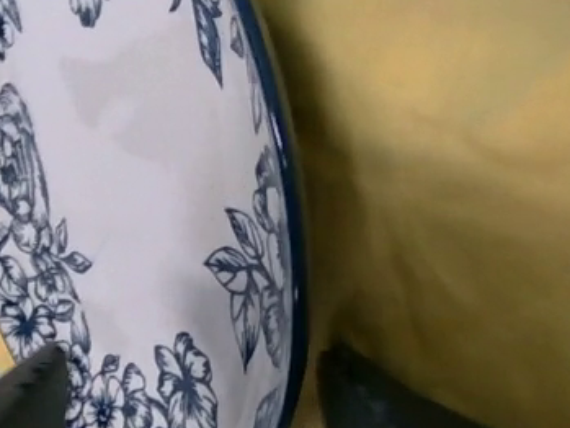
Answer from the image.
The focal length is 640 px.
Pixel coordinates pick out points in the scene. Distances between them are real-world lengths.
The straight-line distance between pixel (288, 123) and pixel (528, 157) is 3.8 centimetres.
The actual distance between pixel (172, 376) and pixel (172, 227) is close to 5.0 centimetres.
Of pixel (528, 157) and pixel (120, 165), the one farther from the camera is pixel (120, 165).
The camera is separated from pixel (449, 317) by 11.9 centimetres.
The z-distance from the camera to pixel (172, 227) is 17.5 centimetres.
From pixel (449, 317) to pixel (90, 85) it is 12.7 centimetres.
